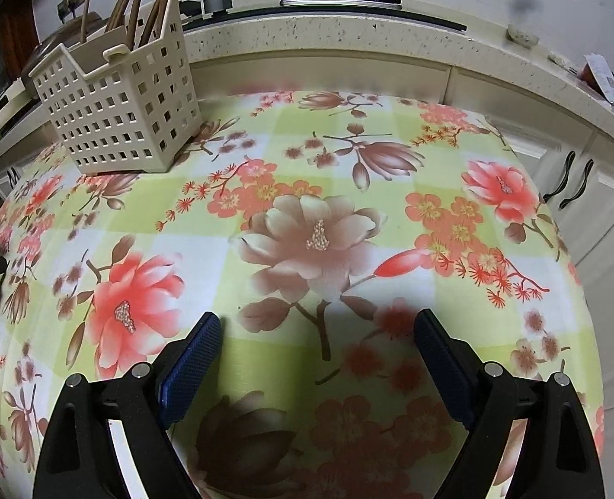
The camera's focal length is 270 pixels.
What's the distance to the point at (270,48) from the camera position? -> It's roughly 0.217 m from the lens.
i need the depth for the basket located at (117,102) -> I'd say 0.137 m.
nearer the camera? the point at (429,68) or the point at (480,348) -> The closer one is the point at (480,348).
